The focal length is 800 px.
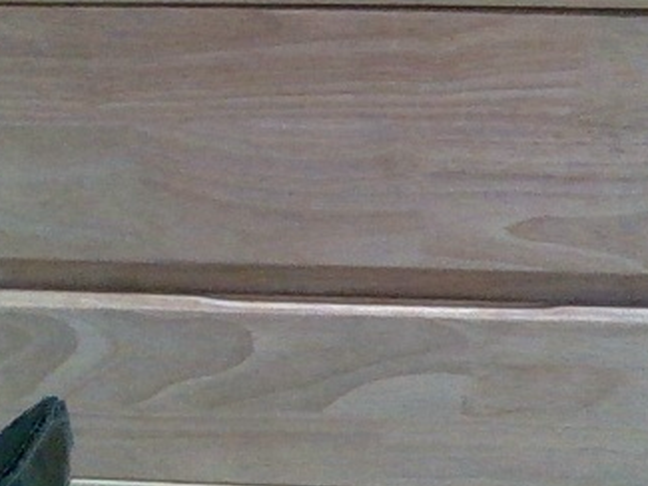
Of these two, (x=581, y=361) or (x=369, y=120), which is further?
(x=581, y=361)

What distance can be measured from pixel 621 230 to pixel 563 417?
0.407 ft

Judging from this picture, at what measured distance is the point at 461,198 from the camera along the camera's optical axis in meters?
0.380

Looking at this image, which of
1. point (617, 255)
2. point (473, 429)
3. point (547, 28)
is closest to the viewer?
point (547, 28)

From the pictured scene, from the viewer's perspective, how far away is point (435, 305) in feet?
1.389

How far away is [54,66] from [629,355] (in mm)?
325

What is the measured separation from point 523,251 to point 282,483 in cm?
21.5

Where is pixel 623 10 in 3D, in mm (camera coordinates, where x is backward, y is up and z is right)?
(-331, 97, 125)

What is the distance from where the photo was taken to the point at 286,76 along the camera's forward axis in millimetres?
351

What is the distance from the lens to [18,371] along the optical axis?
0.455 m

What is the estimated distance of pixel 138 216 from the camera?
1.294 ft

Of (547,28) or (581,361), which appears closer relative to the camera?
(547,28)

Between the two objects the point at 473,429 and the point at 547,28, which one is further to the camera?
the point at 473,429

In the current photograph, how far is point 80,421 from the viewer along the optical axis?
0.473m

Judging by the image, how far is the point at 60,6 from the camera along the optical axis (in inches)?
13.40

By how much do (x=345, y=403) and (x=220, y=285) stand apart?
0.101m

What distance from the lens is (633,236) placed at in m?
0.388

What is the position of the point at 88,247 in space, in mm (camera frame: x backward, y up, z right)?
(-407, -3, -121)

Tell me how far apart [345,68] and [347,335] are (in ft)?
0.491

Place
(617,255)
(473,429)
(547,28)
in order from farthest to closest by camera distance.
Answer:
(473,429) → (617,255) → (547,28)

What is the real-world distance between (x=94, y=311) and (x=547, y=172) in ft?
0.803

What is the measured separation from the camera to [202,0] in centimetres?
33.5

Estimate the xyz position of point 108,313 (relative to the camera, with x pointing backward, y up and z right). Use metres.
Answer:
(-0.428, -0.038, -0.116)
